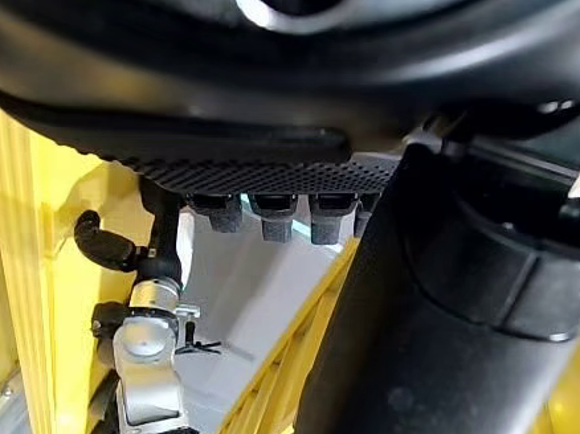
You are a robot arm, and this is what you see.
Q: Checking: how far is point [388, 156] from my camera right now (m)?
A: 0.075 metres.
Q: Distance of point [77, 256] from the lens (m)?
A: 0.516 metres.
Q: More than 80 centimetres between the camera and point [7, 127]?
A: No.
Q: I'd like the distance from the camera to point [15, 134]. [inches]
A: 13.6 inches.
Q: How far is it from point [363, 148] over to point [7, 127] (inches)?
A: 14.5 inches.
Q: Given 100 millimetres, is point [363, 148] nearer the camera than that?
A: Yes.
